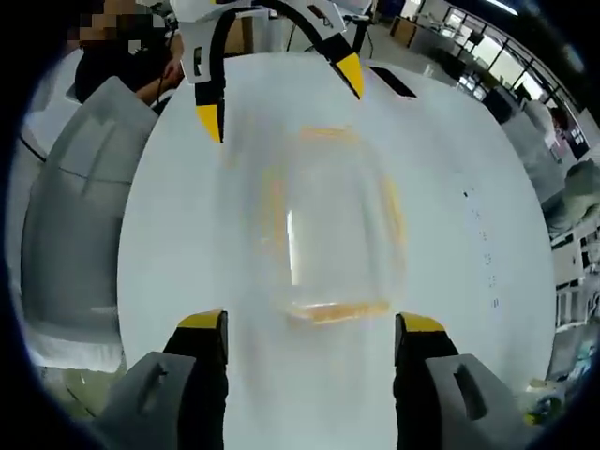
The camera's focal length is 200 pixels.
How far away from the viewer does pixel x=359, y=146 sit in millimeters? Leave out the unit.
=> 284
depth from camera for pixel x=282, y=391
I need it in millimeters. Leave out the unit.
=> 168
What's the 3D distance pixel x=333, y=397 to pixel x=389, y=303 in millimeters? Leave out the unit.
=> 136
